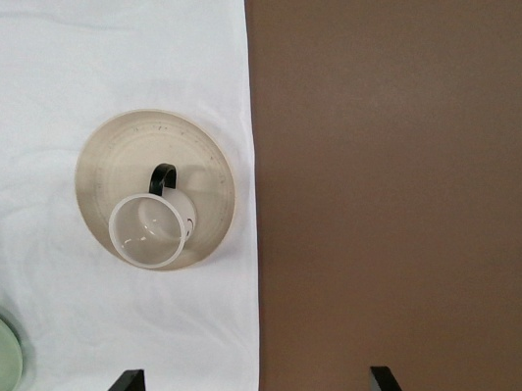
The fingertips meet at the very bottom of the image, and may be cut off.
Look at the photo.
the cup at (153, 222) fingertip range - 43.3 cm
